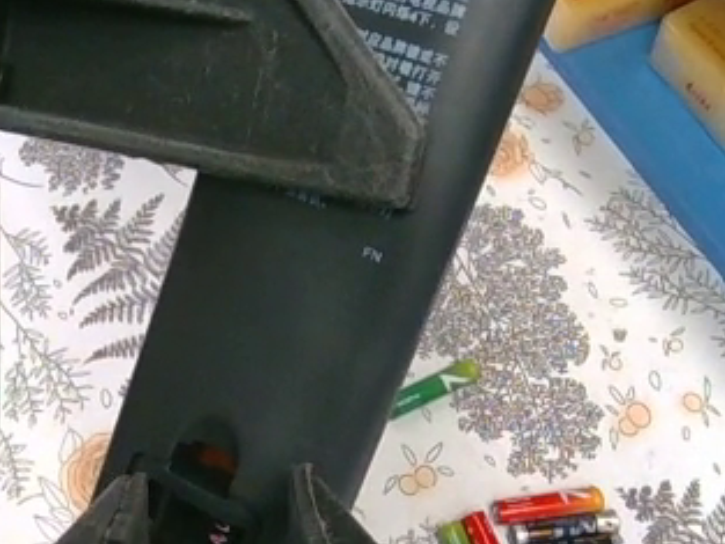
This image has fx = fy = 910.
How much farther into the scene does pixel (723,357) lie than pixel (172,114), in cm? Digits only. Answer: 27.3
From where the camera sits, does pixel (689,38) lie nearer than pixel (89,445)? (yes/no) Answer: no
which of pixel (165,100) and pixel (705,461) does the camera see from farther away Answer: pixel (705,461)
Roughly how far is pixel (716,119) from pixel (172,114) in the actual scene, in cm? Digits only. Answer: 35.4
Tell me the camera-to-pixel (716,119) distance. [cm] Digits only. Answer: 44.4
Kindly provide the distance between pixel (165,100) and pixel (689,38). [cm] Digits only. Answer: 35.6
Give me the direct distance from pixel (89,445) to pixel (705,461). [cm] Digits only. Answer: 26.1
